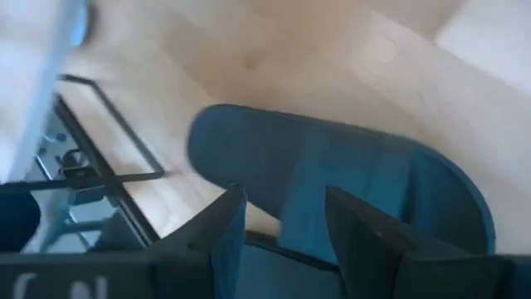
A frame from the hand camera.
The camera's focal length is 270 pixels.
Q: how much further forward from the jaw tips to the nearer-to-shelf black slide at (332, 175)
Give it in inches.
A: 2.9 in.
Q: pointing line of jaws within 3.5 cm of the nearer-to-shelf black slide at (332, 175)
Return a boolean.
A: False
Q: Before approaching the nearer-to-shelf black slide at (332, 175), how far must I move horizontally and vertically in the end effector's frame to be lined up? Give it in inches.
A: Right: 1.4 in / down: 1.1 in.
